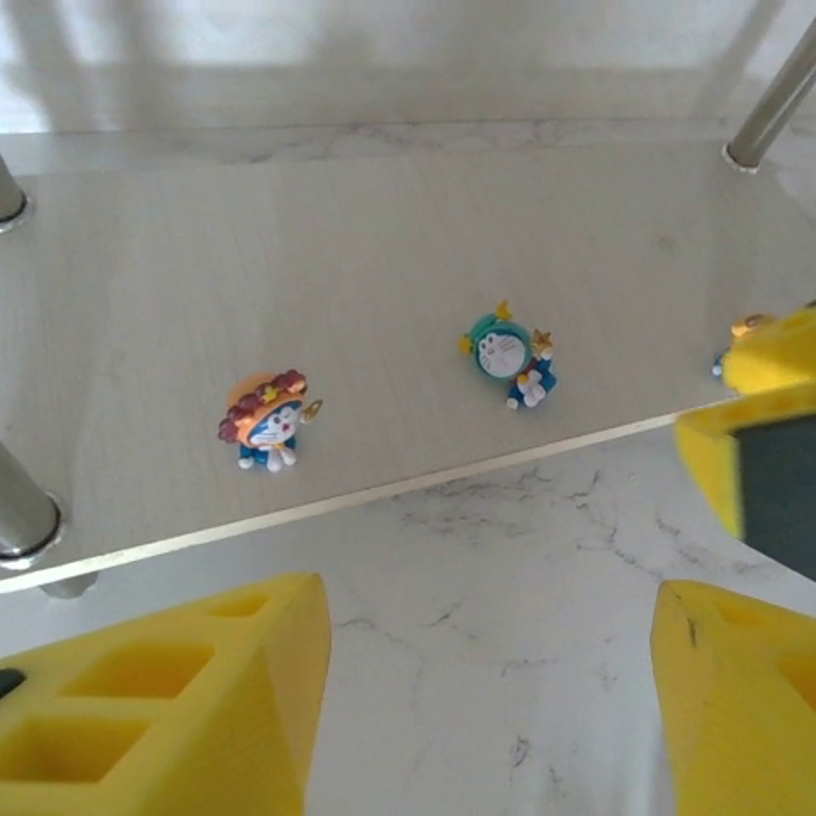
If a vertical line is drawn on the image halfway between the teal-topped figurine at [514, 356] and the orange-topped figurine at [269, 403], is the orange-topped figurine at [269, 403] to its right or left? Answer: left
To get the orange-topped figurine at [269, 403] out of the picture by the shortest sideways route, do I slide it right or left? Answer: left
